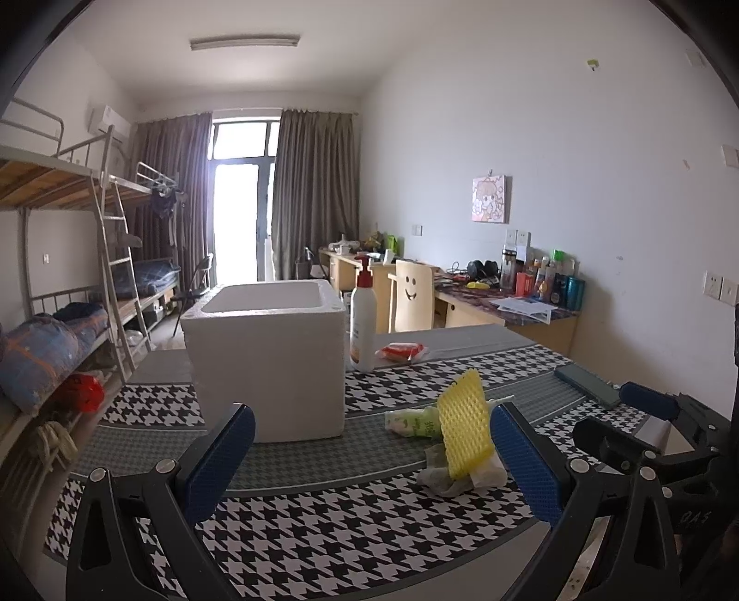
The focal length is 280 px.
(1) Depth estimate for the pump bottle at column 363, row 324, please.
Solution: The depth is 44.8 cm.
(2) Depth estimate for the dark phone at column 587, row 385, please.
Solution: The depth is 39.9 cm.
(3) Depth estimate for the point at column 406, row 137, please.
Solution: The depth is 226.0 cm.
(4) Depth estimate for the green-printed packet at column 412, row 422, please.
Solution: The depth is 31.8 cm.
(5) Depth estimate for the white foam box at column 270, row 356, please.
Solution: The depth is 25.8 cm.
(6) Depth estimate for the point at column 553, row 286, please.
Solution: The depth is 109.3 cm.
